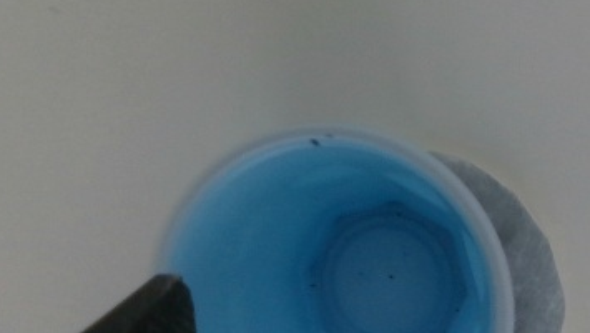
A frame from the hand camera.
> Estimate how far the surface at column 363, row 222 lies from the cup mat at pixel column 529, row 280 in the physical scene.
4.9 centimeters.
